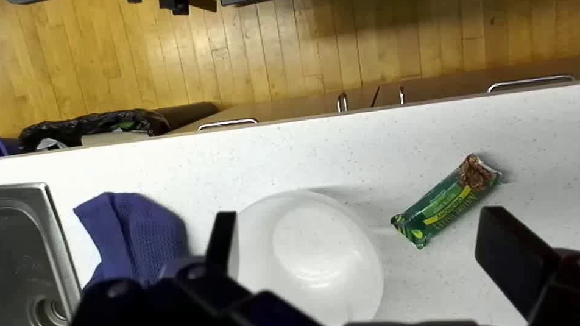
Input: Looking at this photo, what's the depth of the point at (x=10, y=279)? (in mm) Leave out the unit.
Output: 790
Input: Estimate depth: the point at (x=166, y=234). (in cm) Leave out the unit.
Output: 62
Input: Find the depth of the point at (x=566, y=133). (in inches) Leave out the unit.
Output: 20
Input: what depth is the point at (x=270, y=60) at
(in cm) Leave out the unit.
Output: 155
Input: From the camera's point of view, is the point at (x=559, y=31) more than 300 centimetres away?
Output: no
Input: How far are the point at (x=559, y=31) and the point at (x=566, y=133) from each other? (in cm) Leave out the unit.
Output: 107
